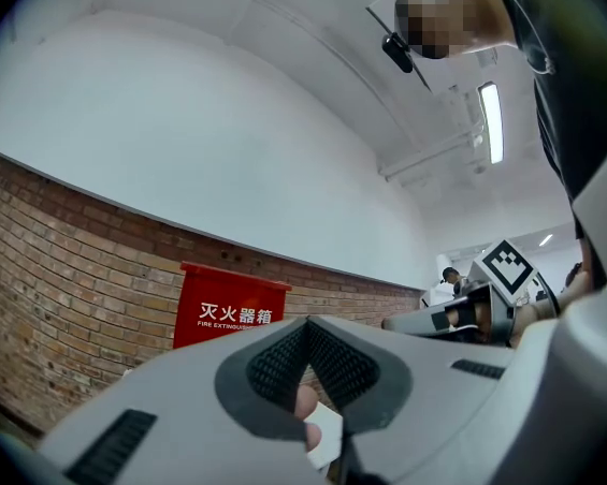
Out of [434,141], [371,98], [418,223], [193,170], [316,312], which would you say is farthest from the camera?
[418,223]

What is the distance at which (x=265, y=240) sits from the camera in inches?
31.58

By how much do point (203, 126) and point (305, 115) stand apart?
3.010 feet

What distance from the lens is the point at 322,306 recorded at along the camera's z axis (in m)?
1.13

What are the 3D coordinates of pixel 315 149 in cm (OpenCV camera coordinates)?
(9.2, -74.2, 117.5)

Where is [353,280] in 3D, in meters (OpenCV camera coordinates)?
(0.450, 0.344, 1.394)

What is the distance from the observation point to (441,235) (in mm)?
2624

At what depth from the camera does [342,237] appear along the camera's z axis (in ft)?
3.87

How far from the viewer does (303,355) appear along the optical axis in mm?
97

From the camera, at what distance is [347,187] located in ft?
4.42

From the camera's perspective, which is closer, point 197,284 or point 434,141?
point 197,284

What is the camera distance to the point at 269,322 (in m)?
0.50

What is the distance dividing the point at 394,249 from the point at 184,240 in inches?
77.60

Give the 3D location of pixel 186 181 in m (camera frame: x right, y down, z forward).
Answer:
(-0.519, -0.264, 0.601)

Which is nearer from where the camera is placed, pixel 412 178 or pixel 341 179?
pixel 341 179

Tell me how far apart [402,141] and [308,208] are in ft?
6.18

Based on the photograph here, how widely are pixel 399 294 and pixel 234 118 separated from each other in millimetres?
2568

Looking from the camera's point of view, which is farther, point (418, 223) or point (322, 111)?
point (418, 223)

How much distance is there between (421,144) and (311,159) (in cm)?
201.3

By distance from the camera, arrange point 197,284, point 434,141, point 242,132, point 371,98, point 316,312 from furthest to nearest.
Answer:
point 434,141 → point 371,98 → point 316,312 → point 242,132 → point 197,284

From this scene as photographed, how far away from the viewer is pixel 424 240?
2839 millimetres

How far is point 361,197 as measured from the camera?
4.820 ft

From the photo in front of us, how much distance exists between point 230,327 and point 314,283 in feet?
2.46
